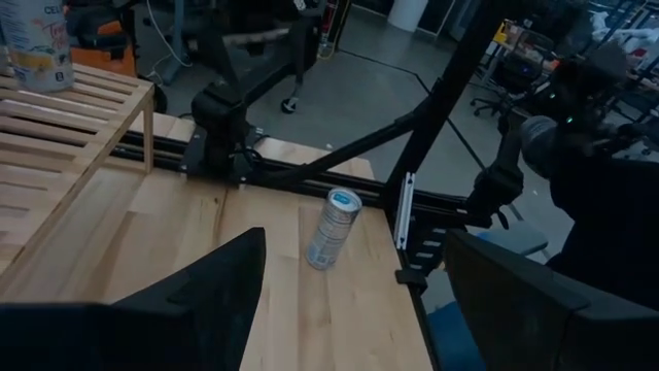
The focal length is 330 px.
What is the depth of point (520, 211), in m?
2.780
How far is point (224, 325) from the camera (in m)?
0.074
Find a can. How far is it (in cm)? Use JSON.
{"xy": [342, 207], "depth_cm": 48.3}
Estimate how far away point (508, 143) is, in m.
0.735
